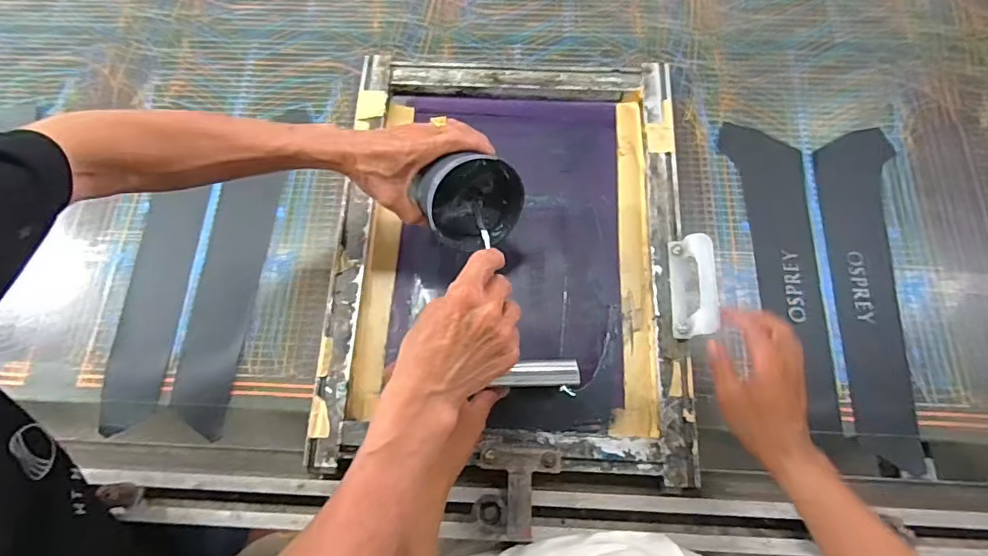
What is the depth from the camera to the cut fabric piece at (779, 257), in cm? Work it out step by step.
Edges: (754, 129), (836, 432)
Real size across the view: about 39.6 cm
Apparent size = sqrt((836 - 754)^2 + (432 - 129)^2) = 314 px
Focal length: about 520 px
Depth = focal length * real size / apparent size = 520 * 39.6 / 314 = 65.6 cm
